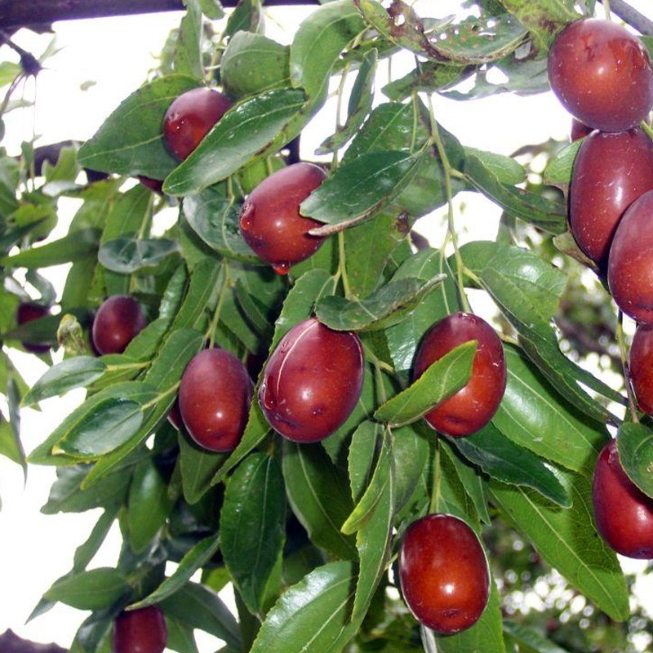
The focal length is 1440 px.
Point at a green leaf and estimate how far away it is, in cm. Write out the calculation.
Pixel: (254, 526)
Edges: (249, 609), (257, 454)
Size in pixels = √((257 - 249)² + (609 - 454)²) = 155 px
Physical size ≈ 4.6 cm
Depth = focal length · physical size / size in pixels = 1440 · 4.6 / 155 = 42.7 cm
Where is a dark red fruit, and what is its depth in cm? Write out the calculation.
Pixel: (311, 381)
Edges: (288, 438), (334, 330)
Size in pixels = √((334 - 288)² + (438 - 330)²) = 117 px
Physical size ≈ 2.8 cm
Depth = focal length · physical size / size in pixels = 1440 · 2.8 / 117 = 34.5 cm
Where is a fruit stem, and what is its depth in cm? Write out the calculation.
Pixel: (450, 202)
Edges: (428, 95), (468, 312)
Size in pixels = √((468 - 428)² + (312 - 95)²) = 221 px
Physical size ≈ 5.7 cm
Depth = focal length · physical size / size in pixels = 1440 · 5.7 / 221 = 37.1 cm
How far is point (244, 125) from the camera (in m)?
0.360
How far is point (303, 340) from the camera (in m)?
0.346
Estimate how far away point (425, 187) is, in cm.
38.5
